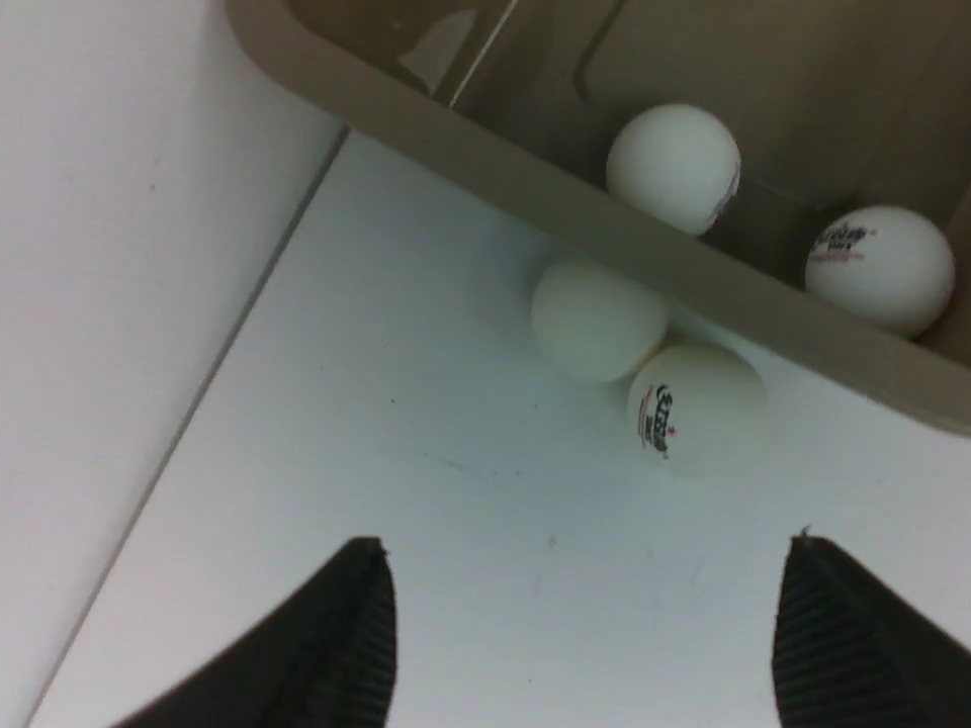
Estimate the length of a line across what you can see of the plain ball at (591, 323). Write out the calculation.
Physical size: about 3.8 cm
Edge pixels: (533, 294), (652, 353)
Size in pixels = sqrt((652 - 533)^2 + (353 - 294)^2) = 133 px
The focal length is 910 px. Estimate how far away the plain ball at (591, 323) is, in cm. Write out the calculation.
Distance from the camera = focal length * physical size / size in pixels = 910 * 3.8 / 133 = 26.0 cm
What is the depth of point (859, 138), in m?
0.292
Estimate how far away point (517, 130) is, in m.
0.302
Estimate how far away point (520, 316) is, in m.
0.290
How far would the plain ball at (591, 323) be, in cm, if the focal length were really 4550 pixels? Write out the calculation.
Distance from the camera = focal length * physical size / size in pixels = 4550 * 3.8 / 133 = 130.0 cm
